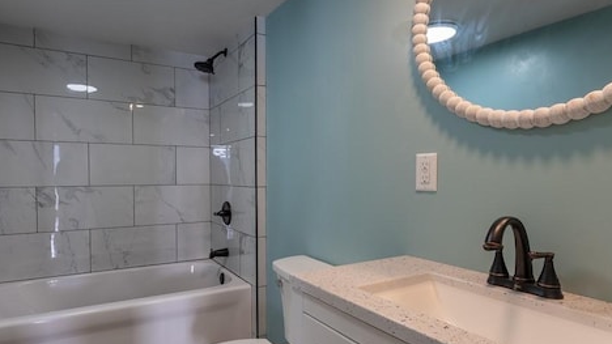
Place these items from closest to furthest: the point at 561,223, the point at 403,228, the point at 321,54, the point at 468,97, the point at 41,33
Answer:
1. the point at 561,223
2. the point at 468,97
3. the point at 403,228
4. the point at 321,54
5. the point at 41,33

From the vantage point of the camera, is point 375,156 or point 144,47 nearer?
point 375,156

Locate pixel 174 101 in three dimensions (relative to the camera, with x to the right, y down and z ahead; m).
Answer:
(-1.04, -0.55, 2.76)

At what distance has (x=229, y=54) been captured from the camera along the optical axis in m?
2.56

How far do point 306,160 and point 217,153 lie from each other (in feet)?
3.88

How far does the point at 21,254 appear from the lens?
7.19 ft

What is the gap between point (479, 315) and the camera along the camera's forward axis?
3.08ft

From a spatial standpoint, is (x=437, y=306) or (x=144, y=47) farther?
(x=144, y=47)

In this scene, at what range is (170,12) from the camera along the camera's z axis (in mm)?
2067

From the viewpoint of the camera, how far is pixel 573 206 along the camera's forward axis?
2.98ft

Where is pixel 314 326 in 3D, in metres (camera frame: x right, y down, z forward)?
(0.02, 0.40, 0.93)

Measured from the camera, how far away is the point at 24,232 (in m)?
2.21

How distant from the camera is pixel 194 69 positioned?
2.85m

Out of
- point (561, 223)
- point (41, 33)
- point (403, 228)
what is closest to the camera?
point (561, 223)

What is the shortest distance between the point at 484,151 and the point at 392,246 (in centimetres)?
46

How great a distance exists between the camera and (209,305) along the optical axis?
207 cm

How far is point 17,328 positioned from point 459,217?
6.54 feet

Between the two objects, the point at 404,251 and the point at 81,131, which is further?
the point at 81,131

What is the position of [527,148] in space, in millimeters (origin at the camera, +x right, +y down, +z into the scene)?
(558, -58, 985)

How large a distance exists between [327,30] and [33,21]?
188 centimetres

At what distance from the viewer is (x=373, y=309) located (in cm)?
76

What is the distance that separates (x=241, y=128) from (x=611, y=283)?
196 centimetres

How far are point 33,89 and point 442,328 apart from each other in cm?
274
